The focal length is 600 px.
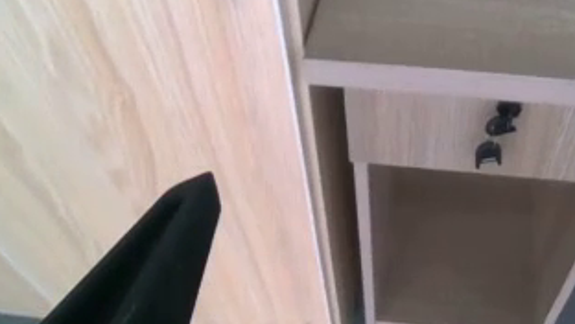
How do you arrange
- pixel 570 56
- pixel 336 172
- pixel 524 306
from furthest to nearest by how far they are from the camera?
pixel 524 306 → pixel 336 172 → pixel 570 56

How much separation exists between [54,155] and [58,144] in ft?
0.070

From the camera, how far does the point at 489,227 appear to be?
1023 millimetres

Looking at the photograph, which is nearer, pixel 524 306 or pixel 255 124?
pixel 255 124

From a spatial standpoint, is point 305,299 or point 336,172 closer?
point 336,172

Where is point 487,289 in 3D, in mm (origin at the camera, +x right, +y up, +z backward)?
(327, -211, -945)

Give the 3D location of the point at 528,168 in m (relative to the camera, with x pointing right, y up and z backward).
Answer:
(0.234, -0.006, -0.564)

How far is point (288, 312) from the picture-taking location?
0.869 m

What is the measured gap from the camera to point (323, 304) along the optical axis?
0.831 metres

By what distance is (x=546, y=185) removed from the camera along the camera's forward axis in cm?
92.8

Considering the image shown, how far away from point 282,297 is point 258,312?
0.068 metres

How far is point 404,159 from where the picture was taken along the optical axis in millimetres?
590

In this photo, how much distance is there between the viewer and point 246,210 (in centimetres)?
69.4

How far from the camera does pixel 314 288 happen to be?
0.803 metres

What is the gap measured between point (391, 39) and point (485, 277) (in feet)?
1.938

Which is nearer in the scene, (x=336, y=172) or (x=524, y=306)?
(x=336, y=172)

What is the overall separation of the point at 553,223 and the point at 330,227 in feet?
1.163

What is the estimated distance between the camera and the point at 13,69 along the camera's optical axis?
1.952 feet

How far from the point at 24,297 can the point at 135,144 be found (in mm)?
495

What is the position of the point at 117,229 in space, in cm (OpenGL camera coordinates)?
(-20.3, -8.4, -77.5)

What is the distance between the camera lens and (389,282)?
97.8cm

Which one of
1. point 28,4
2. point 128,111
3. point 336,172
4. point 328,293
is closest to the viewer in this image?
point 28,4

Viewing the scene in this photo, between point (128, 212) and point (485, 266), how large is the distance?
577 millimetres
